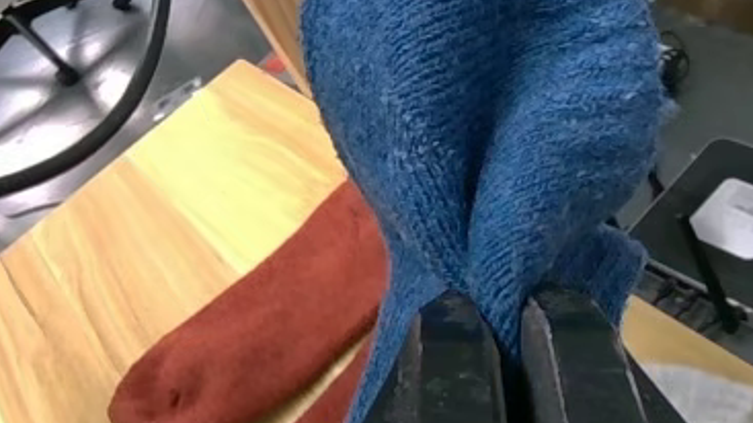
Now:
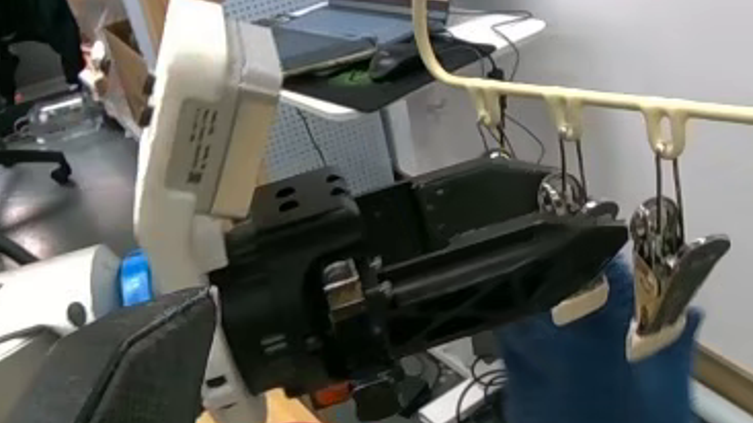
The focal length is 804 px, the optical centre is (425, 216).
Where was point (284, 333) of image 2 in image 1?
moved
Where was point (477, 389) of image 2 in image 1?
hidden
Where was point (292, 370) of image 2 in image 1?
moved
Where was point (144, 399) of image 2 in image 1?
on the gripper
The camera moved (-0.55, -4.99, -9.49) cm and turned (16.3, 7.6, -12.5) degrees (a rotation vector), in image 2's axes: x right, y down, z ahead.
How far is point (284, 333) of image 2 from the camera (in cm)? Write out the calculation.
In image 1: it moved, so can't triangulate
Estimated depth ≈ 20.9 cm
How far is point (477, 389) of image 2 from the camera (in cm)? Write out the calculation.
In image 1: hidden, so can't triangulate
Estimated depth ≈ 132.0 cm
